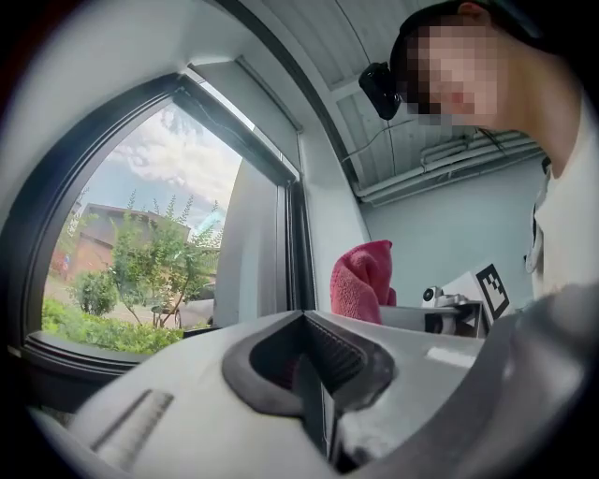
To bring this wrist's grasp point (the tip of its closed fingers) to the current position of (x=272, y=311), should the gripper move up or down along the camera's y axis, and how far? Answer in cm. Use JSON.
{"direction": "down", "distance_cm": 23.0}

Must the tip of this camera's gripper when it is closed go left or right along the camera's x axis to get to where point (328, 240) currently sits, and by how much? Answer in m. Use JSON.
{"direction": "right", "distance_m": 0.111}

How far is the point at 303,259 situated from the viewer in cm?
57.4

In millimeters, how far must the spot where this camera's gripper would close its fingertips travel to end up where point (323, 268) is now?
451

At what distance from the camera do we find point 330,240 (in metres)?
0.57

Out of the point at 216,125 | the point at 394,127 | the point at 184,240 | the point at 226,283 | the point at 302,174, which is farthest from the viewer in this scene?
the point at 184,240

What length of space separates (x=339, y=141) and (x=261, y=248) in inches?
56.80

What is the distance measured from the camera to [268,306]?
1.803ft

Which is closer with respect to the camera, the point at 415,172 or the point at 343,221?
the point at 343,221

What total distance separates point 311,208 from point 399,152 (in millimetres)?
1871

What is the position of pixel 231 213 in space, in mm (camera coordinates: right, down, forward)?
(-639, -247, 1231)

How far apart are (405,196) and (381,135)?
0.99 metres

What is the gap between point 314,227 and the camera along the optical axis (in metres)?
0.64

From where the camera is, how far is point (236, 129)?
45.0 centimetres

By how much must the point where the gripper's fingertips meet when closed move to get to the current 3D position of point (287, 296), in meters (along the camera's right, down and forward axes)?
(-0.054, 0.155, 0.394)

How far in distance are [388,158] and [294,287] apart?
2148 mm

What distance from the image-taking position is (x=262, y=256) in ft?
2.24

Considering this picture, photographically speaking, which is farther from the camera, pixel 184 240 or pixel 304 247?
pixel 184 240

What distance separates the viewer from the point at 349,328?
0.07 meters

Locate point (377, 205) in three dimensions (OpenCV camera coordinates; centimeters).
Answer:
(119.6, -54.0, 199.6)

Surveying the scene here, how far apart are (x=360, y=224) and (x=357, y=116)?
1.45m

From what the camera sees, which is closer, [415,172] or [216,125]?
[216,125]

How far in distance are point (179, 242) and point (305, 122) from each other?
7.392 feet

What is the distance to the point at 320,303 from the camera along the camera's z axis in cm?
50.6

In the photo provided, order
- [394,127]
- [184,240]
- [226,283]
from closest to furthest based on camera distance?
[226,283] → [394,127] → [184,240]

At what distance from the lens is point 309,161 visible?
82.2cm

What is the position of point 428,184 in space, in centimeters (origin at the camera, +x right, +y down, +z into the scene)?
(187.6, -81.6, 157.5)
